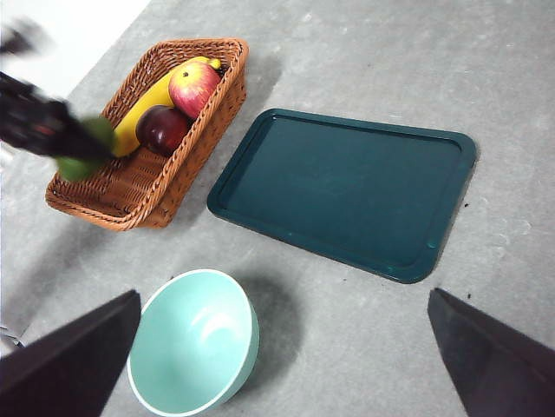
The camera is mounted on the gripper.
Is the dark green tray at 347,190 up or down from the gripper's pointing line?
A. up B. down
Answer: B. down
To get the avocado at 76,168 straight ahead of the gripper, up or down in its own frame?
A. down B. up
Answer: A. down
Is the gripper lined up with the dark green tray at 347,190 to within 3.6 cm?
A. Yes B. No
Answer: B. No
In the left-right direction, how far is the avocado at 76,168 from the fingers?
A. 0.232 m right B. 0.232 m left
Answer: B. 0.232 m left
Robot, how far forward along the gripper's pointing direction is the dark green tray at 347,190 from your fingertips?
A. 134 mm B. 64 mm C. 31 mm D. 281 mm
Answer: D. 281 mm
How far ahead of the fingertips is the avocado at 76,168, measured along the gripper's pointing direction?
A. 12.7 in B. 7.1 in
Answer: A. 12.7 in
